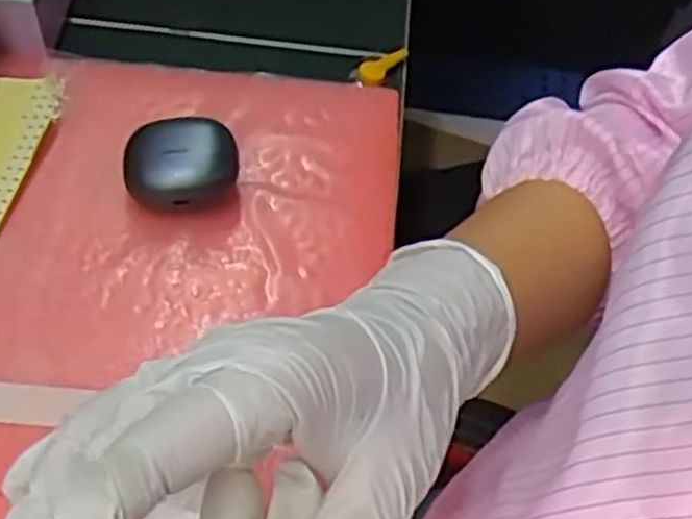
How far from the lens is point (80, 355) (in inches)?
14.46

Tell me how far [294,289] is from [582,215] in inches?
5.81

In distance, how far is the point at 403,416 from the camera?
8.69 inches

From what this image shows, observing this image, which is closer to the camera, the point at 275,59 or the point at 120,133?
the point at 120,133

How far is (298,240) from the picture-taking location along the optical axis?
42.2cm

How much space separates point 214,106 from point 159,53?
0.282ft

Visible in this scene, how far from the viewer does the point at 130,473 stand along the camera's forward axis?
178 millimetres

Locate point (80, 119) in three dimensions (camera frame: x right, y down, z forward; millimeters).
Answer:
(-145, -76, 453)

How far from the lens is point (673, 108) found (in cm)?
33.2

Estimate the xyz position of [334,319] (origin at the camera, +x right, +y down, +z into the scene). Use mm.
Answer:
(-4, 17, 234)

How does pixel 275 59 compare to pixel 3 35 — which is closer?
pixel 3 35

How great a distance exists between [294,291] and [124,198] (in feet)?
0.341

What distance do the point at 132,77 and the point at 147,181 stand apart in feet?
0.321

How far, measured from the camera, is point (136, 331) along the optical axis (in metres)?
0.379

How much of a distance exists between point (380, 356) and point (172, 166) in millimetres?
216

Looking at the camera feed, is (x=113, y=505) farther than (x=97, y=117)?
No

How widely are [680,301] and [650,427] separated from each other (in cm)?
3.4

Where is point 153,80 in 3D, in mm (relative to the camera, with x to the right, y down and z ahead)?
(-110, -101, 478)

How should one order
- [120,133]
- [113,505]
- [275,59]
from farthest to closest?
[275,59] > [120,133] > [113,505]

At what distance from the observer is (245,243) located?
0.419 metres

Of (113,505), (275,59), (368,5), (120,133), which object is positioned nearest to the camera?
(113,505)

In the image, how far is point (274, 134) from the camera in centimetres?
46.2

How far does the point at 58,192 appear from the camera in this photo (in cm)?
42.1
